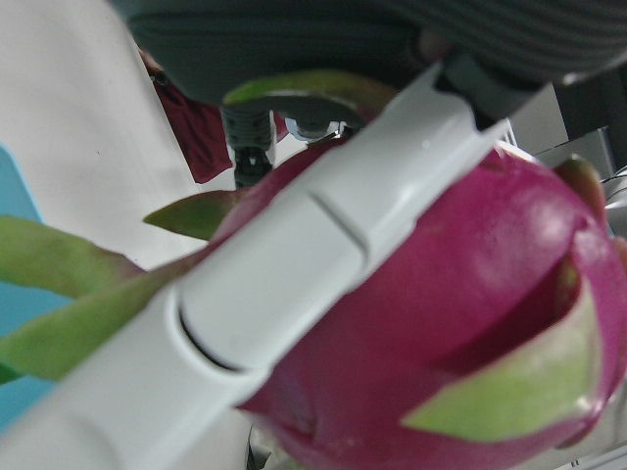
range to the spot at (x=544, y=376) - 7.7 centimeters
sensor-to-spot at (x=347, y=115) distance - 9.7 centimeters
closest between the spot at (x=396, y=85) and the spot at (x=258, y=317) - The spot at (x=258, y=317)
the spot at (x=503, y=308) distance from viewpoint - 7.8 centimeters
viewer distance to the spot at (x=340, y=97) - 8.8 centimeters
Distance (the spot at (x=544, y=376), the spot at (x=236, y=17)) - 8.0 centimeters
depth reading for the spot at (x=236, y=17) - 7.7 centimeters
